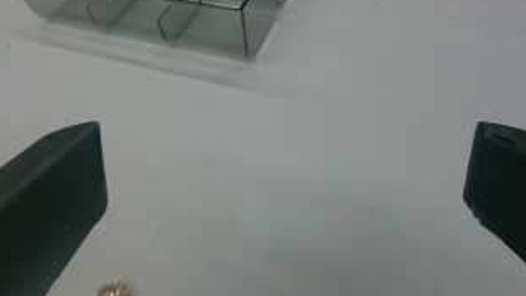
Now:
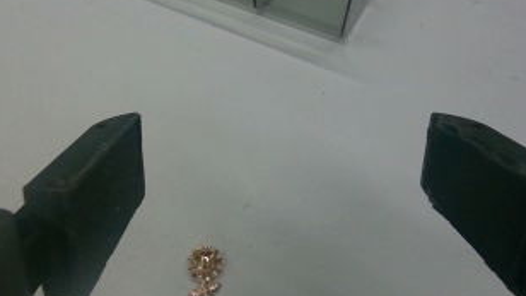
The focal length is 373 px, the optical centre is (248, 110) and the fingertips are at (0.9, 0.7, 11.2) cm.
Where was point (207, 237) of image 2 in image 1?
[114, 273]
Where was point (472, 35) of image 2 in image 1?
[374, 36]
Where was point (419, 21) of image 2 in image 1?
[324, 30]
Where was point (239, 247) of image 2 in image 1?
[150, 277]
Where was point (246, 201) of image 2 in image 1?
[158, 228]
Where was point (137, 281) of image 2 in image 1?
out of view
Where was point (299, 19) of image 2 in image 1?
[209, 45]
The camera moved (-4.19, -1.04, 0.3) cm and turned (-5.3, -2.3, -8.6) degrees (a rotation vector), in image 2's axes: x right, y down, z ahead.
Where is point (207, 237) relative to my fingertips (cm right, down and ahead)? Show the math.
Same point in image 1: (114, 273)
Lens distortion: small
Without the rotation = (114, 273) rotated by (5.3, 2.3, 8.6) degrees = (115, 212)
Parallax in x = 115 − 207 = -92 px
Pixels from centre = 115 − 248 = -133 px
Depth = (focal length × move right − pixels from centre × move ahead) / parallax = (373 × (-4.19) − (-133) × 0.3) / (-92) = (-1562.87 − (-39.9)) / (-92) = -1522.97 / (-92) = 16.6 cm
Right of the camera = (x − centre x) × depth / focal length = (207 − 248) × 16.6 / 373 = -1.8 cm
Down from the camera = (y − centre y) × depth / focal length = (237 − 110) × 16.6 / 373 = 5.7 cm
From the fingertips = (right, down, depth) − fingertips = (-1.8, 5.7, 16.6) − (0.9, 0.7, 11.2) = (-2.7, 5.0, 5.4) cm
Between the fingers? no
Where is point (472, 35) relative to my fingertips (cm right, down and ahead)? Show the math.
Same point in image 1: (374, 36)
Lens distortion: small
Without the rotation = (374, 36) rotated by (5.3, 2.3, 8.6) degrees = (406, 20)
Parallax in x = 406 − 472 = -66 px
Pixels from centre = 406 − 248 = 158 px
Depth = (focal length × move right − pixels from centre × move ahead) / parallax = (373 × (-4.19) − 158 × 0.3) / (-66) = (-1562.87 − 47.4) / (-66) = -1610.27 / (-66) = 24.4 cm
Right of the camera ≈ 14.8 cm
Down from the camera ≈ -5.0 cm
From the fingertips = (right, down, depth) − fingertips = (14.8, -5.0, 24.4) − (0.9, 0.7, 11.2) = (13.9, -5.7, 13.2) cm
Between the fingers? no
